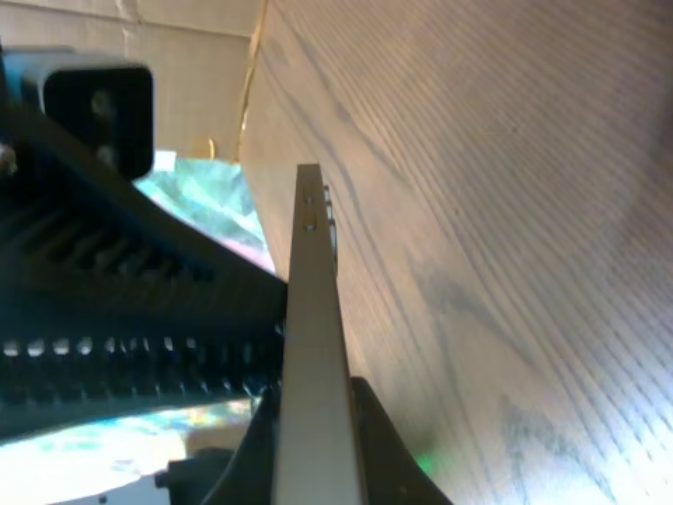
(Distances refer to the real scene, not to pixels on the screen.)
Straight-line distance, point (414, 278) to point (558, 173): 0.128 m.
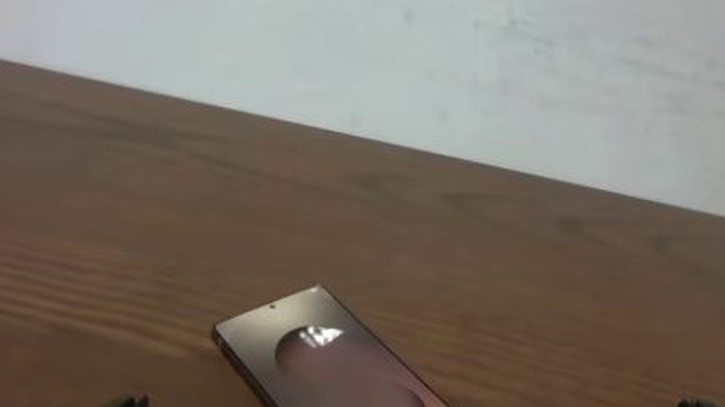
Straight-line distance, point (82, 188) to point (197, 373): 0.206 m.
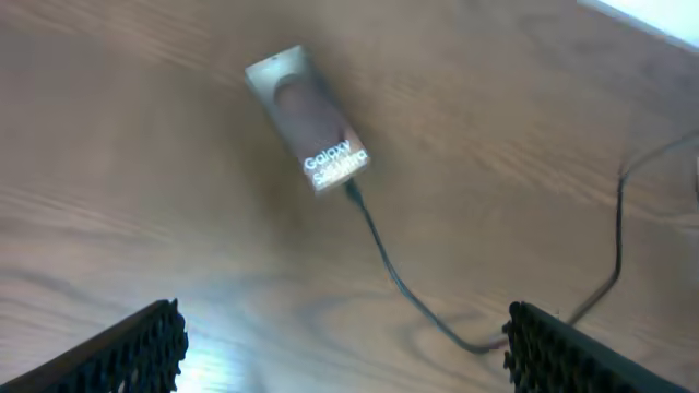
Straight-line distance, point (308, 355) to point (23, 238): 0.281 m.
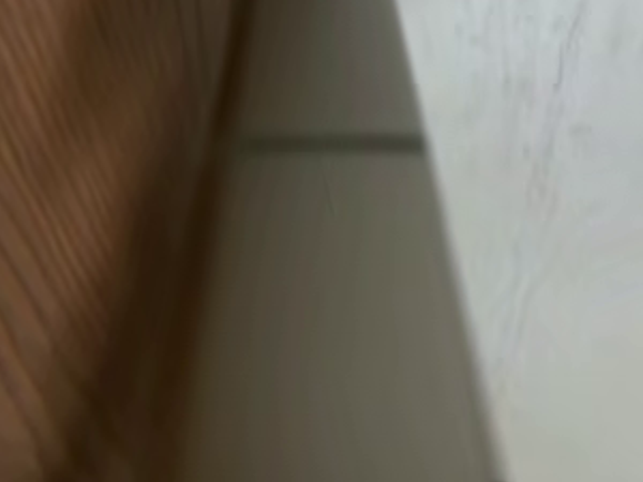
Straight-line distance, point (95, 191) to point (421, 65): 0.242 m.
